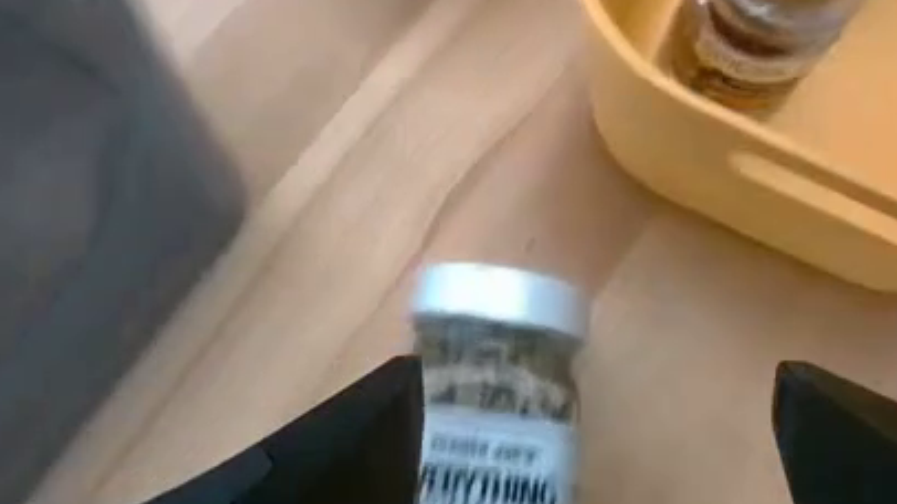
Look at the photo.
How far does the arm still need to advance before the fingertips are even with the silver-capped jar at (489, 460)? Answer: About 29 millimeters
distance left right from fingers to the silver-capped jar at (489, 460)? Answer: 16 millimeters to the left
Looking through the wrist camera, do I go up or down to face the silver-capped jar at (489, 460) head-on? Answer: Down
